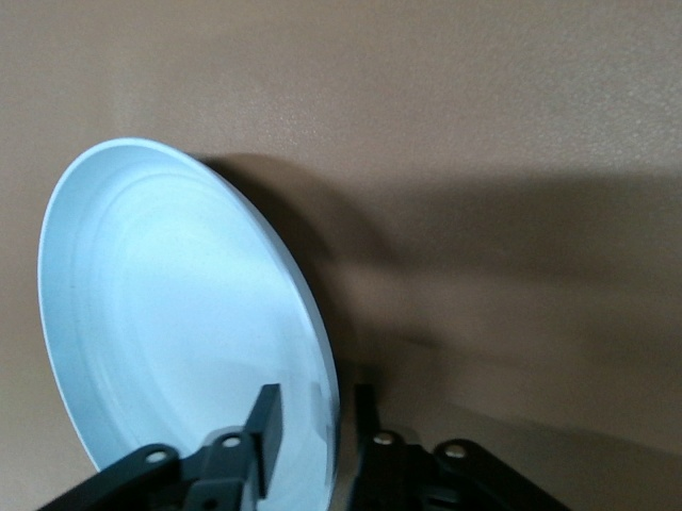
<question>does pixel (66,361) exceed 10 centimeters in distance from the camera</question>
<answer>yes</answer>
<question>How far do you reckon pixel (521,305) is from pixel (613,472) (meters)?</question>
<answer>Roughly 0.057 meters.</answer>
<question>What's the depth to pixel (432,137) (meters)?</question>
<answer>Its depth is about 0.134 meters.</answer>
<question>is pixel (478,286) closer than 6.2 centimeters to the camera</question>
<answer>no</answer>
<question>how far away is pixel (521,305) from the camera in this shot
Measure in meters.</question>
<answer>Its depth is about 0.129 meters.</answer>
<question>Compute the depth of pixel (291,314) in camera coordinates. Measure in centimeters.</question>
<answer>Depth: 16.7 centimeters.</answer>
